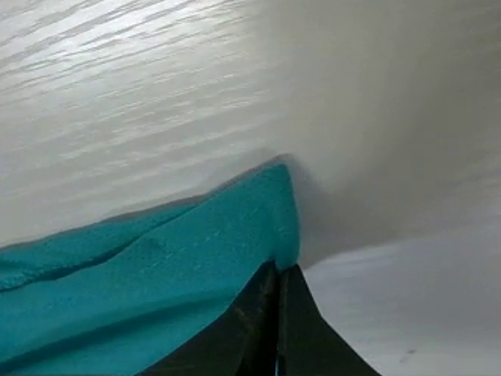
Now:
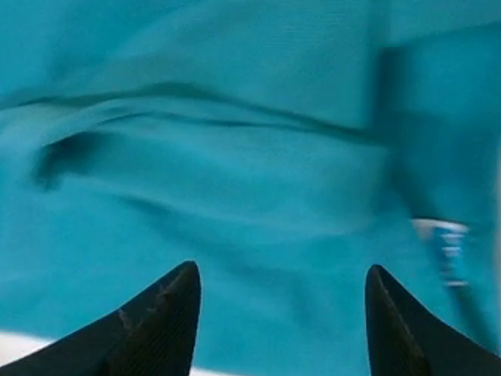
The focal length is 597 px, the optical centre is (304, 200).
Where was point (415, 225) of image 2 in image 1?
out of view
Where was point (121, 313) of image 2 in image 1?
on the gripper
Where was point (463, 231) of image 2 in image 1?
out of view
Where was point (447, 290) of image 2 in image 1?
out of view
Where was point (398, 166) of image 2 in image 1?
out of view
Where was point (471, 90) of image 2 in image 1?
out of view
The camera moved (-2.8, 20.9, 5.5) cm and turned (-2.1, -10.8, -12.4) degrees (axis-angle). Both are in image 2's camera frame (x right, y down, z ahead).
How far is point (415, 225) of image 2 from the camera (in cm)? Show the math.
Match in image 1: out of view, so can't triangulate
Depth by eye ≈ 21.3 cm
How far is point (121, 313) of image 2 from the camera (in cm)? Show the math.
Match in image 1: it moves with the camera, so can't triangulate
Depth by eye ≈ 10.9 cm
